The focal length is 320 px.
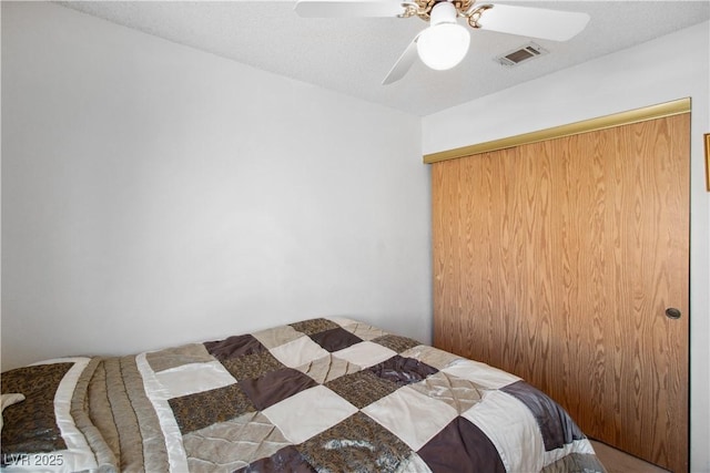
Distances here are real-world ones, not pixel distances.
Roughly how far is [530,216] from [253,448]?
2.18 metres

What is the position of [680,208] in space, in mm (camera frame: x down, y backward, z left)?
(-146, -1702, -1718)

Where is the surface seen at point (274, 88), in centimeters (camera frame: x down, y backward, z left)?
(-97, -212, 53)

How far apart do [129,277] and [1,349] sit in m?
0.52

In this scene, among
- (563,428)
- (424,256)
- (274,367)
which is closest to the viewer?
(563,428)

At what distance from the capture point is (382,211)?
8.93 ft

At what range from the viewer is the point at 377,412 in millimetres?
1136

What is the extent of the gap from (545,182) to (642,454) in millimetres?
1691

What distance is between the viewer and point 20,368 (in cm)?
129

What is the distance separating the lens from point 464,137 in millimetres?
2680

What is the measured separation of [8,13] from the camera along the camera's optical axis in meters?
1.39

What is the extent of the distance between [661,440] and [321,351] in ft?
6.33

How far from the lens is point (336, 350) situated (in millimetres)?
1711

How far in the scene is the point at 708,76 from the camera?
1.62m

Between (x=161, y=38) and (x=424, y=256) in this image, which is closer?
(x=161, y=38)

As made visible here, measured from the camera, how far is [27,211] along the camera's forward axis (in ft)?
4.63

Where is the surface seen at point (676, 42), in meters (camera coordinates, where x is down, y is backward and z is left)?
(-1.02, -1.70, -1.69)

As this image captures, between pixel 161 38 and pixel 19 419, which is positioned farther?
pixel 161 38

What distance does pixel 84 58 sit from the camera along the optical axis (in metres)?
1.54

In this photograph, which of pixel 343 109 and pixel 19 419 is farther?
pixel 343 109

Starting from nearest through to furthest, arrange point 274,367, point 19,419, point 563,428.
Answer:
point 19,419, point 563,428, point 274,367

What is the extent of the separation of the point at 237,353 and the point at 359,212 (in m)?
1.38

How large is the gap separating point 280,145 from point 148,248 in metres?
1.00
